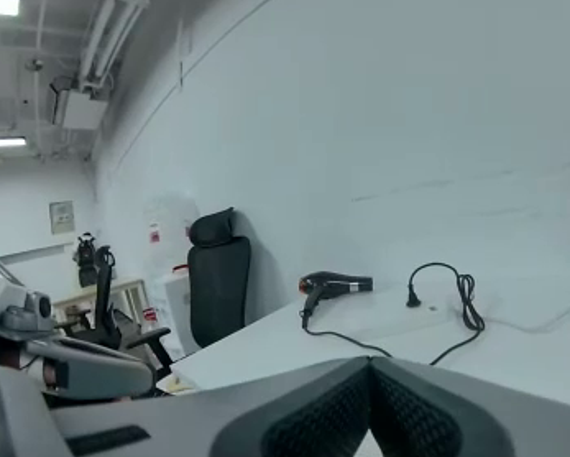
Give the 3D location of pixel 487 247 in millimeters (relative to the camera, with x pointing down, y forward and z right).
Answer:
(50, 534, 554)

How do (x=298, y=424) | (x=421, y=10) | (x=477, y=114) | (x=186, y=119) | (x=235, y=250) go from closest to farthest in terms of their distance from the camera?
(x=298, y=424)
(x=477, y=114)
(x=421, y=10)
(x=235, y=250)
(x=186, y=119)

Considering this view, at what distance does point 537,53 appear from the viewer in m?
0.37

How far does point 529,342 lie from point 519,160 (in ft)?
1.63

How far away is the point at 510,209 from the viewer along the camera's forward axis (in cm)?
48.0

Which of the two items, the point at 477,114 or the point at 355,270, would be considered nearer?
the point at 477,114

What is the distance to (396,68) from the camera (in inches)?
26.84

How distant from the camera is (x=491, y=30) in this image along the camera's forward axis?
45.0cm

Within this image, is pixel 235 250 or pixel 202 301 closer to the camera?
pixel 235 250

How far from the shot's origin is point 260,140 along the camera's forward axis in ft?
3.84

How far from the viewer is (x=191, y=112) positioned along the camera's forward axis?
167.2 centimetres

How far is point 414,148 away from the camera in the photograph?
2.191 feet

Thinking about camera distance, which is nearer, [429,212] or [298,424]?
[298,424]

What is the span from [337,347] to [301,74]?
3.334ft

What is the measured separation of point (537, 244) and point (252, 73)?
140.7 centimetres

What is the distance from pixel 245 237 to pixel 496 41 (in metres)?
1.22

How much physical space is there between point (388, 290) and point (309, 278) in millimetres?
261

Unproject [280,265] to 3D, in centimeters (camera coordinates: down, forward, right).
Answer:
(16.7, 115.6, -2.5)

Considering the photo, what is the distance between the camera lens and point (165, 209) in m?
1.60

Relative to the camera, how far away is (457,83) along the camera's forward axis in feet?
1.80

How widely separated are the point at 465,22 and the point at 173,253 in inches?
71.40

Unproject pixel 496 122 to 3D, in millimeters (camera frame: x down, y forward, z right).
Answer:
(-313, 484, 552)

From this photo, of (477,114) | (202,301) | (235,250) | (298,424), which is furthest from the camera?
(202,301)
